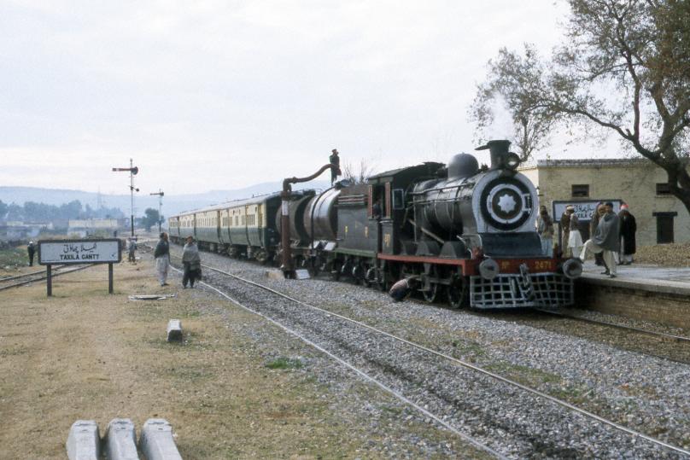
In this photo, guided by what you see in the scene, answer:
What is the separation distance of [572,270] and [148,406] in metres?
9.46

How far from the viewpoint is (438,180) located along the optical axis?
677 inches

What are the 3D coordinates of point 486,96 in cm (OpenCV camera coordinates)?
(622, -586, 3225)

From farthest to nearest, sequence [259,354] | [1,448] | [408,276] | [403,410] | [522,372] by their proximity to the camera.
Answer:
[408,276]
[259,354]
[522,372]
[403,410]
[1,448]

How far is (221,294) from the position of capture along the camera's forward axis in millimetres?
20047

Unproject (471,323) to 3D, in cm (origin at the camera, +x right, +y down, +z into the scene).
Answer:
(224, 165, 1297)

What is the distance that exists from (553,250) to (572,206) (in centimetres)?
583

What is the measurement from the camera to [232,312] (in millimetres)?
15766

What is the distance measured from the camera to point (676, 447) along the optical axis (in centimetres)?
595

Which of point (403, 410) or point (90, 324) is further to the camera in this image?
point (90, 324)

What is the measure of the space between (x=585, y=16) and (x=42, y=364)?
2249cm

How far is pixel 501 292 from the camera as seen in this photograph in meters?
14.6

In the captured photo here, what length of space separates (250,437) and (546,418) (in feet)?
9.09

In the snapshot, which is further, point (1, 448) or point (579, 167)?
point (579, 167)

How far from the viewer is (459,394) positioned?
7.95 m

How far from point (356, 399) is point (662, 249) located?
20.5 metres

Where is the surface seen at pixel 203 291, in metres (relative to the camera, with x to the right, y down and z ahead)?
(-4.09, 1.78, 21.20)

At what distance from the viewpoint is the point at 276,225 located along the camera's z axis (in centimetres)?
3222

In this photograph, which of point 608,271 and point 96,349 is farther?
point 608,271

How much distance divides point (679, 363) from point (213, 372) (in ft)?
19.4

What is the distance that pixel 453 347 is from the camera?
35.0 feet

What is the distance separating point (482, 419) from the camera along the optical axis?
6980 mm

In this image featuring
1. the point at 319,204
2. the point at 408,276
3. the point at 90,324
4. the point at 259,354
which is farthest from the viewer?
the point at 319,204
